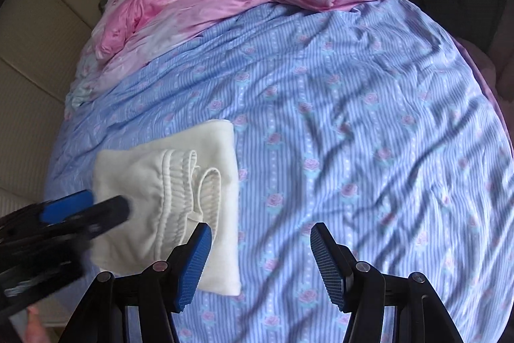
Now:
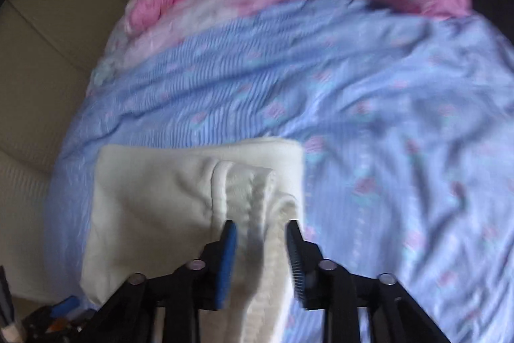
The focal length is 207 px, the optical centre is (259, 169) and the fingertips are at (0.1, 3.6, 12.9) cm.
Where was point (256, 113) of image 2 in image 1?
[204, 108]
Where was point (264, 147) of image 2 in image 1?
[207, 126]
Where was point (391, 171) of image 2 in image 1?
[290, 126]
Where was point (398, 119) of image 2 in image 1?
[295, 93]
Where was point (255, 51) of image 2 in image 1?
[201, 66]
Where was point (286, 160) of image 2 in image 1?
[220, 130]
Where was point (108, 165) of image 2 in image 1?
[104, 167]
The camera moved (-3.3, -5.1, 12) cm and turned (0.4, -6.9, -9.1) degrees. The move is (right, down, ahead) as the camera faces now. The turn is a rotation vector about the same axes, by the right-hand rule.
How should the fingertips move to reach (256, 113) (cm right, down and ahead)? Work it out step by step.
Same point in image 1: (204, 108)
Lens distortion: too large to triangulate
Depth by eye ~ 23.2 cm
Right of the camera ~ -0.4 cm
Down from the camera ~ -6.5 cm
Offset = (right, down, depth) - fingertips = (-0.4, -6.5, 23.2) - (0.1, 3.6, 12.9) = (-0.5, -10.1, 10.3) cm
Would the fingertips close on that exact spot? no
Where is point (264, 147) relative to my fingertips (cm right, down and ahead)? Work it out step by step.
Same point in image 1: (207, 126)
Lens distortion: too large to triangulate
Depth by eye ~ 17.8 cm
Right of the camera = (x - centre x) * depth / focal length = (264 - 259) * 17.8 / 207 = 0.4 cm
Down from the camera = (y - centre y) * depth / focal length = (147 - 169) * 17.8 / 207 = -1.9 cm
Offset = (right, down, depth) - fingertips = (0.4, -1.9, 17.8) - (0.1, 3.6, 12.9) = (0.3, -5.5, 4.9) cm
Would the fingertips close on that exact spot? no
